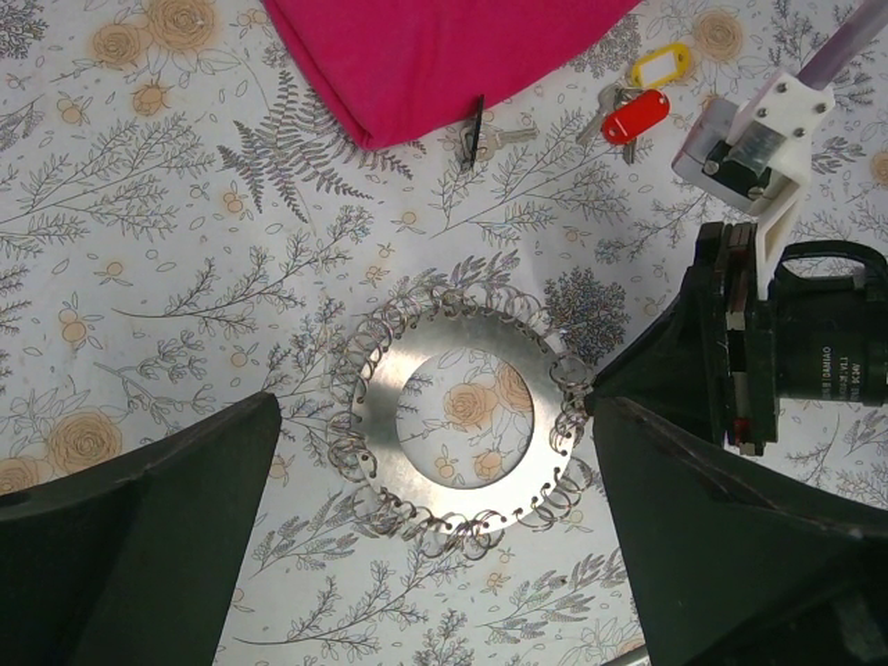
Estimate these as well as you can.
Operator: closer to the fingertips — the yellow tag at (668, 63) or the pink cloth at (398, 68)?
Robot: The pink cloth
Operator: Keeping the camera still, which direction would the red tag at (630, 121) have to move to be centred left-to-right in the image? Answer left or right.
Robot: Left
Operator: With a forward move of 61 centimetres, do the fingertips end up beyond where they'd be level with the red tag at (630, 121)? Write 1 for yes and 0 for no.
Robot: 1
